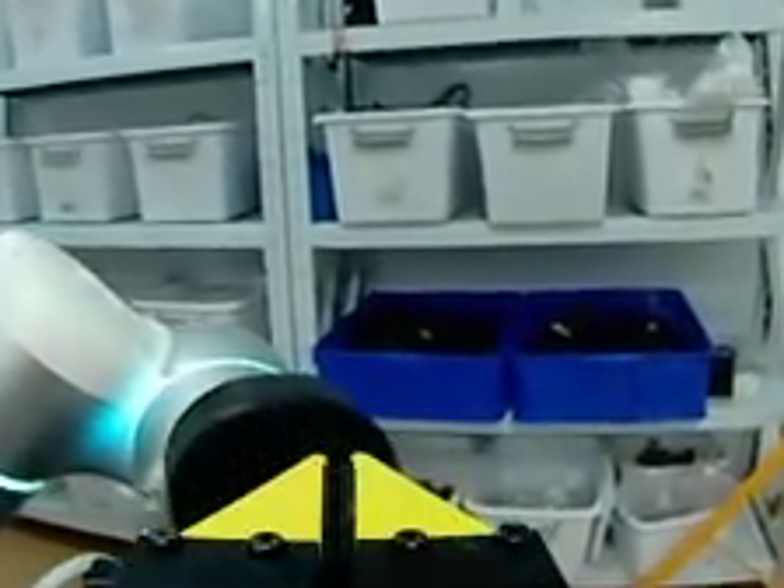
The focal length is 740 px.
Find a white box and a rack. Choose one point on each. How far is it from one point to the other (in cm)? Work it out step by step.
White box: at (194, 166), depth ≈ 171.9 cm
Rack: at (285, 61), depth ≈ 159.3 cm
Offset across the image ≈ 31.7 cm
Depth offset = 171.9 - 159.3 = 12.6 cm
Distance = sqrt(offset across the image^2 + depth offset^2) = sqrt(31.7^2 + 12.6^2) = 34.1 cm
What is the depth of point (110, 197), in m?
1.823
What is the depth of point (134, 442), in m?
0.329
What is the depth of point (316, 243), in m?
1.612
